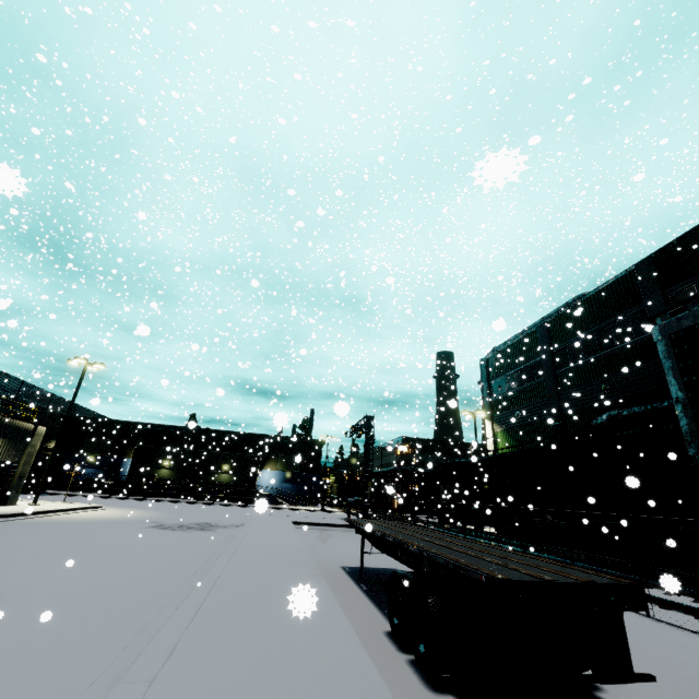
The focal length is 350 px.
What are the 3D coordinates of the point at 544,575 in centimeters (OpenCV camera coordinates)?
(269, 311, 482)

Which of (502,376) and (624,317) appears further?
(502,376)

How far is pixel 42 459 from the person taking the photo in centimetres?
3862

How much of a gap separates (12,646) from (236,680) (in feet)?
11.8

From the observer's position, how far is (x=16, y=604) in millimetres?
6352

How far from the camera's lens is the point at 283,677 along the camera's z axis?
3.96 metres

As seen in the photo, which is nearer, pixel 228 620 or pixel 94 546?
pixel 228 620

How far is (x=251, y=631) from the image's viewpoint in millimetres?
5156

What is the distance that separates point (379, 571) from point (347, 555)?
11.0 feet

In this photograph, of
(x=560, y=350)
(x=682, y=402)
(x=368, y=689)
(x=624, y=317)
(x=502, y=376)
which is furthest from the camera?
(x=502, y=376)

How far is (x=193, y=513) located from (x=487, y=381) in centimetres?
2782

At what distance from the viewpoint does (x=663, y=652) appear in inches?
249

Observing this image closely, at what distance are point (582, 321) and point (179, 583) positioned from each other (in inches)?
996

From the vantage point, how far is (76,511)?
2277 cm

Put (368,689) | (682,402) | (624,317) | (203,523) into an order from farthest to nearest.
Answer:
(203,523) > (624,317) > (368,689) > (682,402)

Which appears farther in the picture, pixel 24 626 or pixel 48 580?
pixel 48 580

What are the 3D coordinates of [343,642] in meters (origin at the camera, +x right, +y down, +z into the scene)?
(-0.09, 4.21, 5.02)

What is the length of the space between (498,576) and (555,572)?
3.86ft

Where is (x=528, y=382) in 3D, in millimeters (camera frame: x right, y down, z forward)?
(14043, 2620, 27484)

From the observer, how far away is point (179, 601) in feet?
22.6

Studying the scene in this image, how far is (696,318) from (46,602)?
412 inches

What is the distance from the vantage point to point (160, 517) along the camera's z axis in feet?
78.4

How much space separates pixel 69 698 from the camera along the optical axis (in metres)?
3.77
